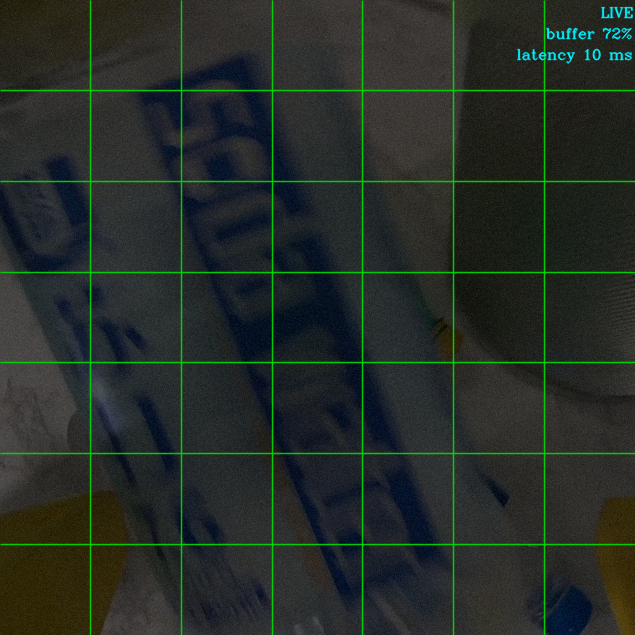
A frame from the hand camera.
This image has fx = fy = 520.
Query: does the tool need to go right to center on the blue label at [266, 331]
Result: No
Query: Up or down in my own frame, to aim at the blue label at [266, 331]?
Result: The gripper should go up.
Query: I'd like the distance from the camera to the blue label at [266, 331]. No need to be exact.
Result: 7 centimeters.
